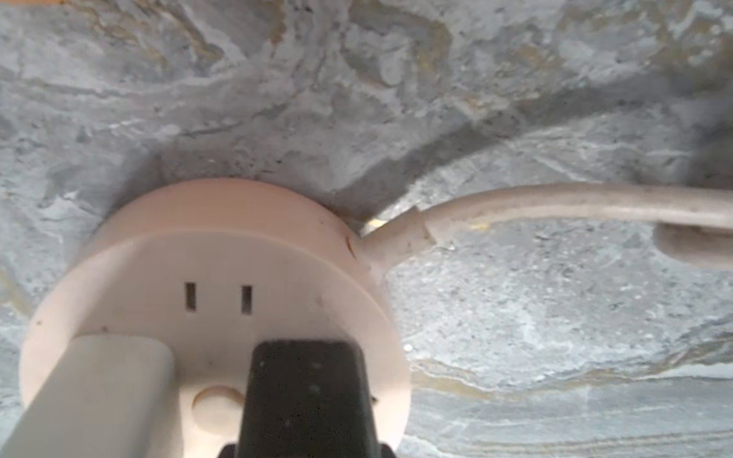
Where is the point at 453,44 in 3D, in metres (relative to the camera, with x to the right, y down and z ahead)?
(0.020, -0.042, 0.108)

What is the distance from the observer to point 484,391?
15.7 cm

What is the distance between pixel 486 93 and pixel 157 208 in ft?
0.286

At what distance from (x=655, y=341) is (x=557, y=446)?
52mm

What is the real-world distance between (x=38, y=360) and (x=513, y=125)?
13.5 centimetres

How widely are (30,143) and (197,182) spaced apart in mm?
43

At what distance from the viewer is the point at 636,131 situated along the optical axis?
0.412ft

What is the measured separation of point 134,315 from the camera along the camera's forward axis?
9.6cm

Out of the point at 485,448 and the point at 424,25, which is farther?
the point at 485,448

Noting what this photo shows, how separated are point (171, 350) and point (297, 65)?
73mm

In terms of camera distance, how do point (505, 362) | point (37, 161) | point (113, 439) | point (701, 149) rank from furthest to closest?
point (505, 362), point (701, 149), point (37, 161), point (113, 439)

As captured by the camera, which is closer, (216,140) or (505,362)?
(216,140)

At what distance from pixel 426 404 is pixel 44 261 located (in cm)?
13.1

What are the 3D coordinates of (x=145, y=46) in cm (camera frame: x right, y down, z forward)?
(-5.3, -4.1, 9.5)

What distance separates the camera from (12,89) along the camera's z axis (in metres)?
0.093

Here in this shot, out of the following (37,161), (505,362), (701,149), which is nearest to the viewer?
(37,161)

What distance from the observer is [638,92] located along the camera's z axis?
121mm

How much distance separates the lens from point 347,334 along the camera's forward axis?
104 millimetres

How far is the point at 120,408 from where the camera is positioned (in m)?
0.084

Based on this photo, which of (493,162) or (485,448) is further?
(485,448)

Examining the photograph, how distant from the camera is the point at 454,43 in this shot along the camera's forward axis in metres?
0.108

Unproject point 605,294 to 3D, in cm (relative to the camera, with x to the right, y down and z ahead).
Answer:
(7.4, 2.0, 14.7)

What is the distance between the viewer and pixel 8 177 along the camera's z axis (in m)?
0.101
